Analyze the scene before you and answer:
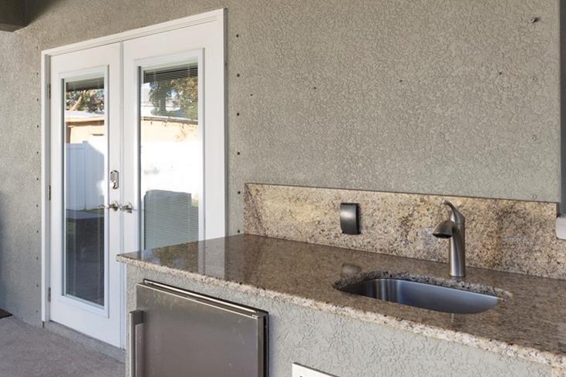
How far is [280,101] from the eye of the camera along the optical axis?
9.12 ft

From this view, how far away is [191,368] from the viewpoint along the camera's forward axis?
6.96 feet

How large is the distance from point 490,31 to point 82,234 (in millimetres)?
3060

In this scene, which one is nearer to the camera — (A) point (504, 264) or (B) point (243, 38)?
(A) point (504, 264)

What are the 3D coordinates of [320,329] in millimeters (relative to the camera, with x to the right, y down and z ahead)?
(97, 410, 1831)

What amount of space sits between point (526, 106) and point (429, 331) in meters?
0.97

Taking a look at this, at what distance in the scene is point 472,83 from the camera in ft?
7.26

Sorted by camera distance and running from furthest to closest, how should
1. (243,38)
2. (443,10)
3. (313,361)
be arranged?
(243,38) → (443,10) → (313,361)

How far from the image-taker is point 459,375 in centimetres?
157

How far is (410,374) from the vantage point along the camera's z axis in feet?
5.43

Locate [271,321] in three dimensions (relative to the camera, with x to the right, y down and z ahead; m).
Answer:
(-0.05, 0.42, 1.94)

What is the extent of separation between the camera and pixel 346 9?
250 centimetres

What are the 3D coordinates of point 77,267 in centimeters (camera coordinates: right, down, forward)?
(-152, 58, 416)

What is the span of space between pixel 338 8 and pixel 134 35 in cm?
151

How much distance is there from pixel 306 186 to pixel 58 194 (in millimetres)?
2325

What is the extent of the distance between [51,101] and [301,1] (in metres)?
2.40

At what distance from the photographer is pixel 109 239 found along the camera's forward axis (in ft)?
12.6

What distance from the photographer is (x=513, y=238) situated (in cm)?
215

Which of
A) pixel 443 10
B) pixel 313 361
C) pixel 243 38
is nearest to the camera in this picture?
pixel 313 361

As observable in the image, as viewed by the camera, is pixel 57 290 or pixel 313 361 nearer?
pixel 313 361

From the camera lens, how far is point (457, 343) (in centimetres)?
155

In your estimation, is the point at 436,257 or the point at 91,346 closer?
the point at 436,257

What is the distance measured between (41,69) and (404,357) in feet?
11.7
